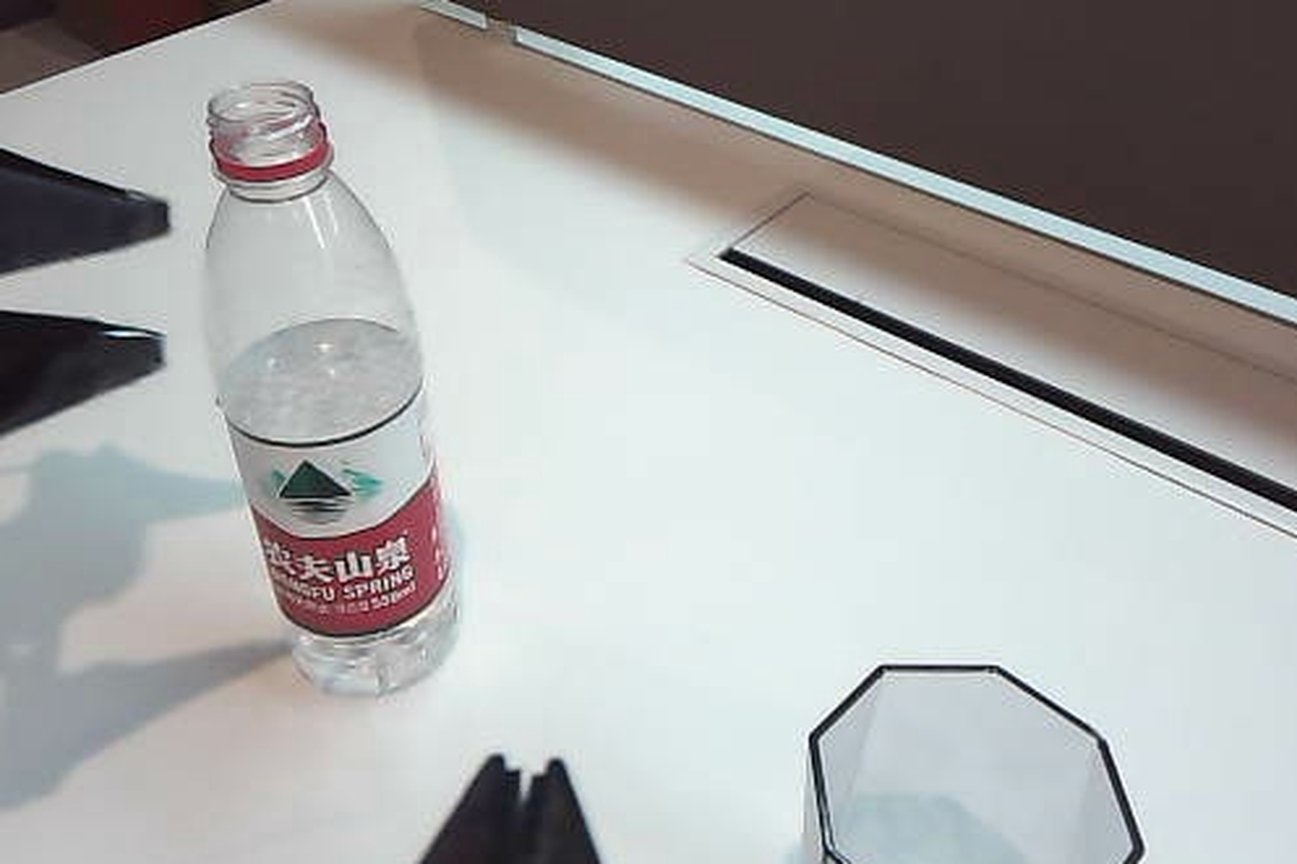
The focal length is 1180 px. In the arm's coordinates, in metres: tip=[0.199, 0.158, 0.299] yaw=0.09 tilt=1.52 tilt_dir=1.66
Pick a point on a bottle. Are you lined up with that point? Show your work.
Bottle: pixel (309, 332)
Going straight down, the gripper lands: below the image
Offset right in the image ≈ -0.086 m
Offset up in the image ≈ 0.223 m
Image right, in the arm's axes = (cos(yaw), sin(yaw)) = (cos(0.09), sin(0.09)) = (0.996, 0.090)
Image up, in the arm's axes = (-sin(yaw), cos(yaw)) = (-0.090, 0.996)
Move = offset right × image right + offset up × image up = -0.086 × (0.996, 0.090) + 0.223 × (-0.090, 0.996) = (-0.106, 0.214) m
New position = tip + move = (0.199, 0.158) + (-0.106, 0.214) = (0.093, 0.372) m
Length of the move = √((-0.106)² + 0.214²) = 0.239 m
Lined up (within 0.02 m)? 0.239 ≥ 0.02, so no
